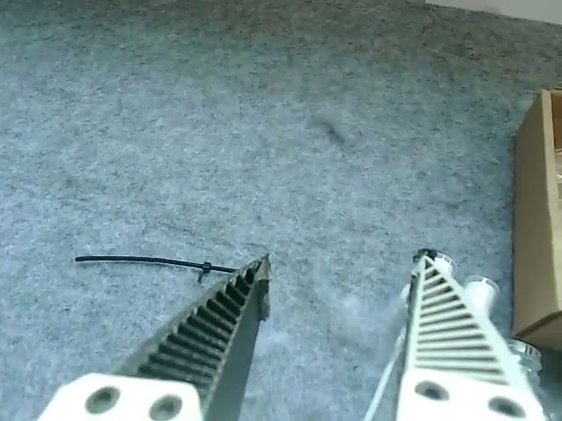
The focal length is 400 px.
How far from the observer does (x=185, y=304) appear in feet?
0.703

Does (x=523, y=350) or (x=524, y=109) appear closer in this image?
(x=523, y=350)

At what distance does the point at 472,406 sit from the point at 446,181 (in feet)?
0.686

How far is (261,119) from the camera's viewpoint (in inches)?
11.38

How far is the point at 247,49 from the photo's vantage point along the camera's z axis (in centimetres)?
33.2

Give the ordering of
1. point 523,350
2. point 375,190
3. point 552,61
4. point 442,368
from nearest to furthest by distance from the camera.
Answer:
point 442,368
point 523,350
point 375,190
point 552,61

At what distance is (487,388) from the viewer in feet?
0.239

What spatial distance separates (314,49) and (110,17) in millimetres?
187

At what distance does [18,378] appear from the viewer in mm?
195

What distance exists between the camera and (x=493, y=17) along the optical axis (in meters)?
0.357

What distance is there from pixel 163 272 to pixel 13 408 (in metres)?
0.093

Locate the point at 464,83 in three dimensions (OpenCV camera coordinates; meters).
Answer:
(0.142, -0.098, 0.309)

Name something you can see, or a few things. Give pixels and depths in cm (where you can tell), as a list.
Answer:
- black cable tie (149, 259)
- grey carpet (264, 115): 29.1 cm

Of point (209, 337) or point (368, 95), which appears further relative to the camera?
point (368, 95)

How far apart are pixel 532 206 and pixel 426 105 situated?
0.112 m

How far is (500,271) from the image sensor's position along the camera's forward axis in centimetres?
22.4

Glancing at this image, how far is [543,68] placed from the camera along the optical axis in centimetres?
31.9

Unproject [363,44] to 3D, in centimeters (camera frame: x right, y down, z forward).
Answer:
(7.0, -13.9, 33.5)
